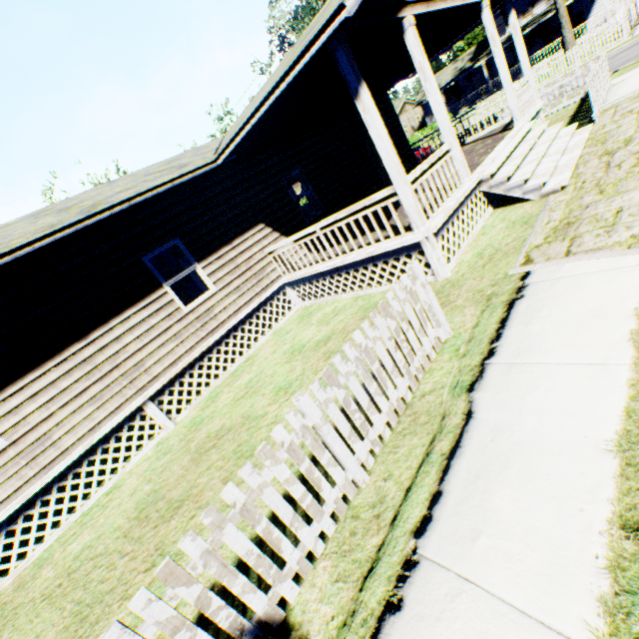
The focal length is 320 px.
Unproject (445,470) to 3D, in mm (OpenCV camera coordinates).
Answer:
(1170, 1401, 2959)

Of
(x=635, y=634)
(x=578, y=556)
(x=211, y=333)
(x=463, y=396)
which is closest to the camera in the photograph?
(x=635, y=634)

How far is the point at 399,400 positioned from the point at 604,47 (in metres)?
31.8

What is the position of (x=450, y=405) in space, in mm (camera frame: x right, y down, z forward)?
(1463, 962, 3561)

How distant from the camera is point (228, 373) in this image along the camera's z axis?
338 inches

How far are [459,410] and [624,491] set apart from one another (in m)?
1.40

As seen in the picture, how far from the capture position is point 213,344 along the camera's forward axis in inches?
332

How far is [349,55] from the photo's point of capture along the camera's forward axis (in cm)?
503

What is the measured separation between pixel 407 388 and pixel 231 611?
108 inches

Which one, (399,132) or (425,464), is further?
(399,132)

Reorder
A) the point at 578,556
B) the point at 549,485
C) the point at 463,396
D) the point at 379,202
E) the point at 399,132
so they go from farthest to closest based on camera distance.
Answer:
1. the point at 399,132
2. the point at 379,202
3. the point at 463,396
4. the point at 549,485
5. the point at 578,556

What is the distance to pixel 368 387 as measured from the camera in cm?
357

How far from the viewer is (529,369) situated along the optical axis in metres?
3.38

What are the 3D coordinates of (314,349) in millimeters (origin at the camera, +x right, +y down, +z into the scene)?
(-120, 665, 6977)

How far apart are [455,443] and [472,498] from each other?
0.57m

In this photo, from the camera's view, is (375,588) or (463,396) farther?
(463,396)

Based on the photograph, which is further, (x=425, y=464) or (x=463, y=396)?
(x=463, y=396)

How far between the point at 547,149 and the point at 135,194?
10.3 m

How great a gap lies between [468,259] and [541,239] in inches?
50.3

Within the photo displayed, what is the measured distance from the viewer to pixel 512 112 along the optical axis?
1002 centimetres

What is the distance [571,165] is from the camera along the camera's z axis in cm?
732

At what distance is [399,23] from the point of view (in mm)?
6293

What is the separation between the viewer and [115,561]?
4605mm
